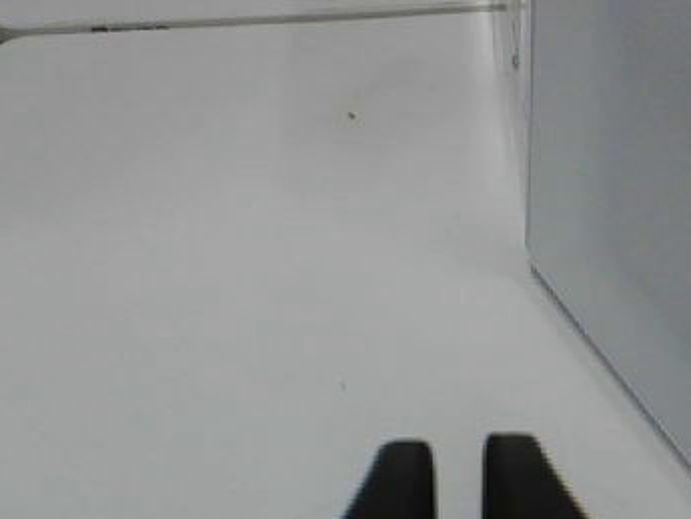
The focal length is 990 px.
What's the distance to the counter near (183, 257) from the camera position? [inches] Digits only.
21.4

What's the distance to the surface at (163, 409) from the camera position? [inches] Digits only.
18.8

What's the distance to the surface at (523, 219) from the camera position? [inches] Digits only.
20.9

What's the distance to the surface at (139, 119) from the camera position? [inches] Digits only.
24.7

